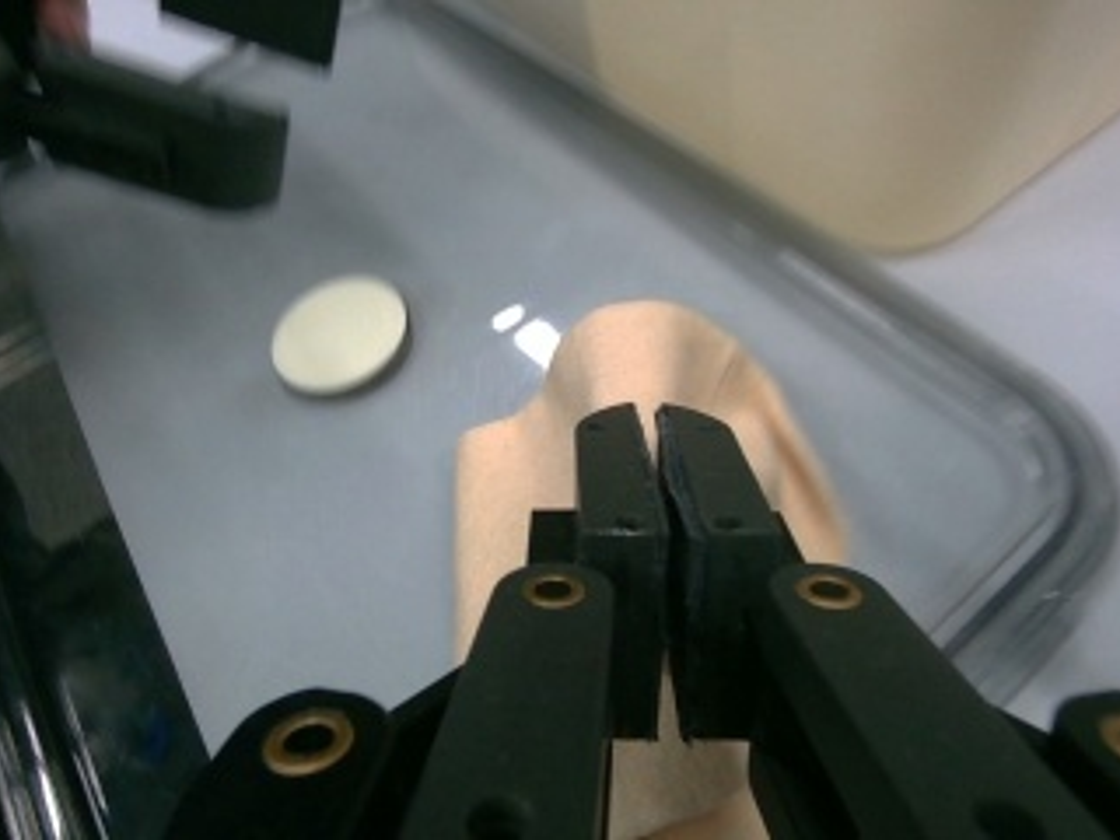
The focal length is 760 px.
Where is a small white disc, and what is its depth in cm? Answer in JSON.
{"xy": [344, 323], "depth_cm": 19.0}
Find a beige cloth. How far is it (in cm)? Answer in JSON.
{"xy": [642, 355], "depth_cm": 11.9}
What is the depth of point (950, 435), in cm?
15.5
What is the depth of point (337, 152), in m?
0.238
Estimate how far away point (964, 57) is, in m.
0.135
